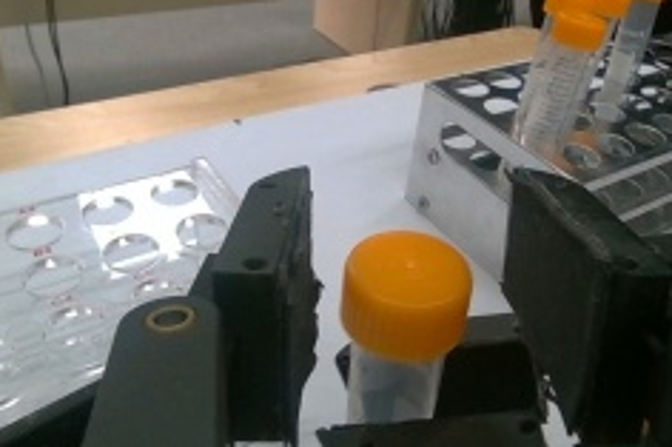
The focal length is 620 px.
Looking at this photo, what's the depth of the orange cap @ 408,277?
That's 3.9 inches.
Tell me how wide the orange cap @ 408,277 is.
0.8 inches, roughly.
